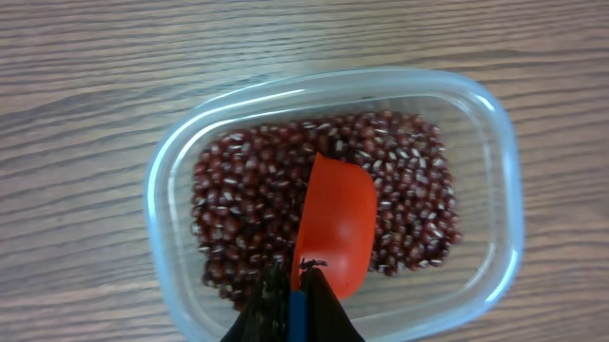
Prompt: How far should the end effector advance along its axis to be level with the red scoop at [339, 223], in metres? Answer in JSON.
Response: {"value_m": 0.031}

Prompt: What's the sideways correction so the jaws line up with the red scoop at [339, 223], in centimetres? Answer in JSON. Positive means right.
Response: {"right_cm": 1.5}

